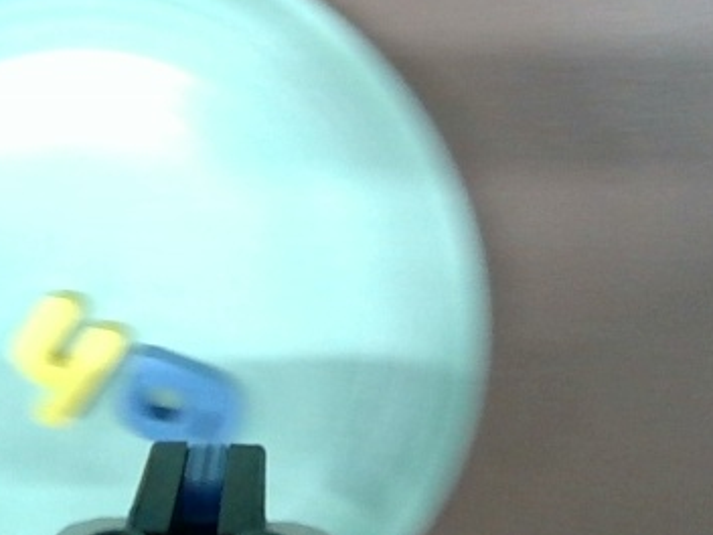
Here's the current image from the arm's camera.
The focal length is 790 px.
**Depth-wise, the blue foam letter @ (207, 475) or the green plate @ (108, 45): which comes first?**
The blue foam letter.

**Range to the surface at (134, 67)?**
190 millimeters.

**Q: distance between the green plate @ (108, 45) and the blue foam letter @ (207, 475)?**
108 millimeters.

